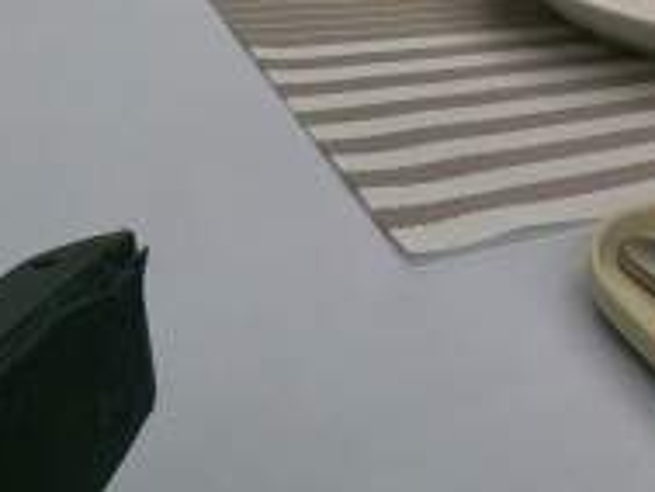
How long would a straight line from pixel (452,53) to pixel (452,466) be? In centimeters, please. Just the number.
22.7
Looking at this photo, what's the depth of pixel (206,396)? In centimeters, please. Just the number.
17.9
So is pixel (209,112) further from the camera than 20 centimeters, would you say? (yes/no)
Yes
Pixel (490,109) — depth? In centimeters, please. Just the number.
30.0
